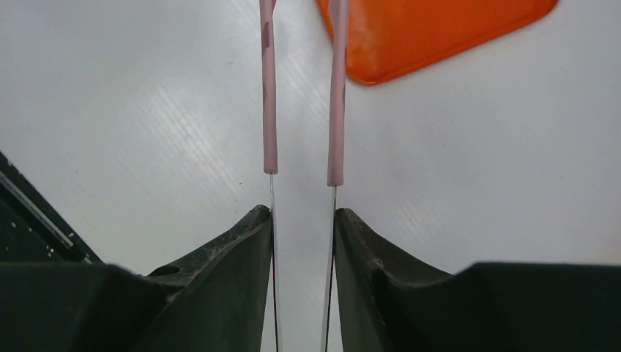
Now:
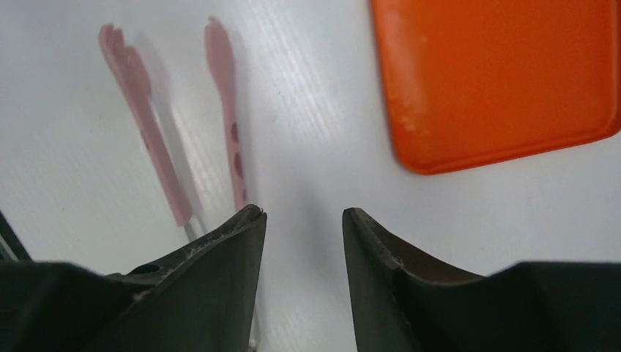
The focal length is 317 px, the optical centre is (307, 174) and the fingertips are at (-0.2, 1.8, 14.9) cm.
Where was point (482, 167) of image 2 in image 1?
[425, 68]
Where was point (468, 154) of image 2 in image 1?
[411, 59]
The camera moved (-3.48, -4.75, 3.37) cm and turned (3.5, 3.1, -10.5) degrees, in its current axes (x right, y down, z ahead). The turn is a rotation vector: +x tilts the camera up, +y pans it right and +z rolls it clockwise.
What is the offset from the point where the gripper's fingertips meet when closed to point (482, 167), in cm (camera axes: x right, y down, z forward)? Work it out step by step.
Same point in image 1: (425, 68)
Lens distortion: small
Without the rotation = (425, 68) rotated by (-3.5, -3.1, 10.5) degrees = (419, 112)
Shift in x = 419 - 482 = -63 px
Pixels from centre = 419 - 307 = 112 px
Depth = (focal length * move right - pixels from centre * move ahead) / shift = (317 * (-3.48) - 112 * 3.37) / (-63) = (-1103.16 - 377.44) / (-63) = -1480.6 / (-63) = 23.5 cm
Right of the camera = (x - centre x) * depth / focal length = (482 - 307) * 23.5 / 317 = 13.0 cm
Down from the camera = (y - centre y) * depth / focal length = (167 - 174) * 23.5 / 317 = -0.5 cm
Offset = (right, down, depth) - fingertips = (13.0, -0.5, 23.5) - (-0.2, 1.8, 14.9) = (13.2, -2.3, 8.6) cm
Between the fingers? no
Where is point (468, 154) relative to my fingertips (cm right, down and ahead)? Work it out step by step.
Same point in image 1: (411, 59)
Lens distortion: small
Without the rotation = (411, 59) rotated by (-3.5, -3.1, 10.5) degrees = (407, 101)
Shift in x = 407 - 468 = -61 px
Pixels from centre = 407 - 307 = 100 px
Depth = (focal length * move right - pixels from centre * move ahead) / shift = (317 * (-3.48) - 100 * 3.37) / (-61) = (-1103.16 - 337) / (-61) = -1440.16 / (-61) = 23.6 cm
Right of the camera = (x - centre x) * depth / focal length = (468 - 307) * 23.6 / 317 = 12.0 cm
Down from the camera = (y - centre y) * depth / focal length = (154 - 174) * 23.6 / 317 = -1.5 cm
Offset = (right, down, depth) - fingertips = (12.0, -1.5, 23.6) - (-0.2, 1.8, 14.9) = (12.2, -3.3, 8.7) cm
Between the fingers? no
